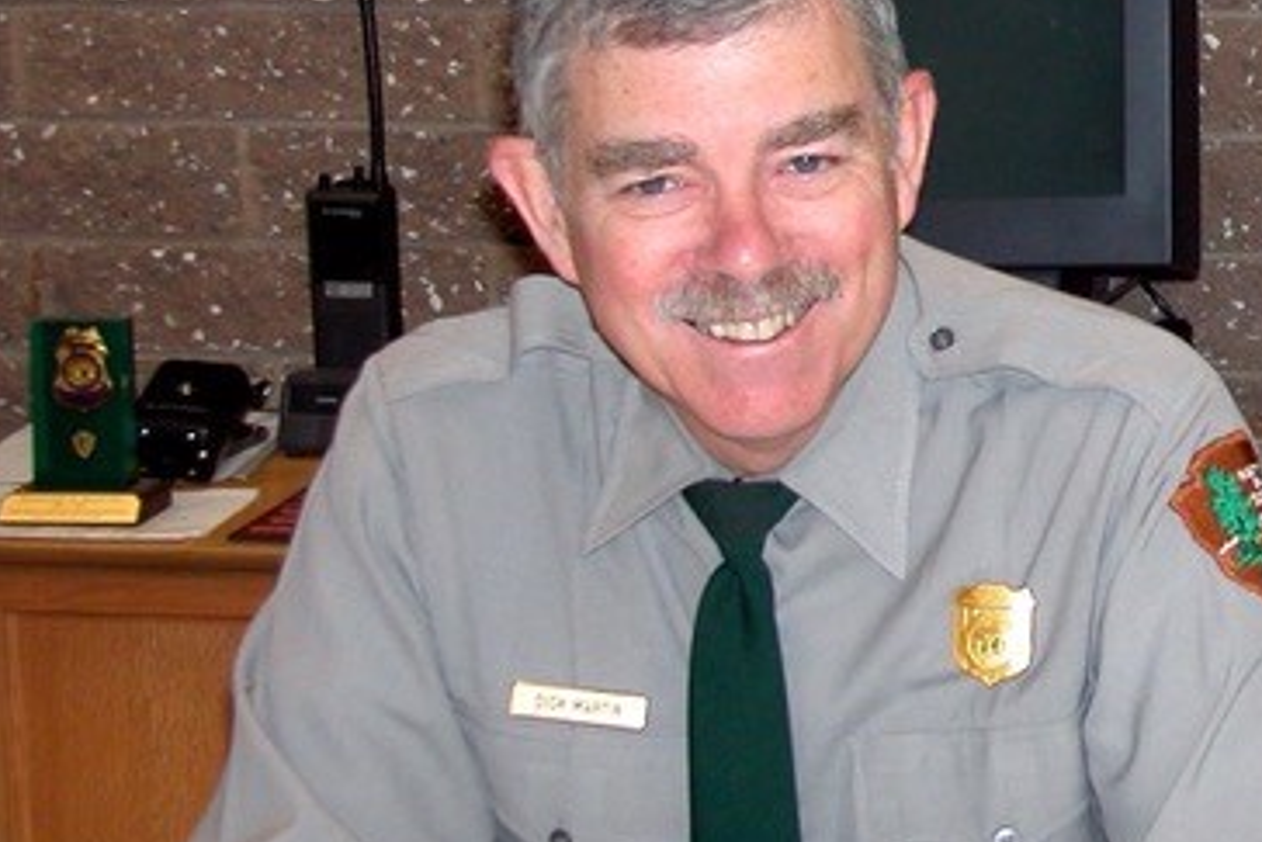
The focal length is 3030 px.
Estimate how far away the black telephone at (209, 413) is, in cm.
270.1
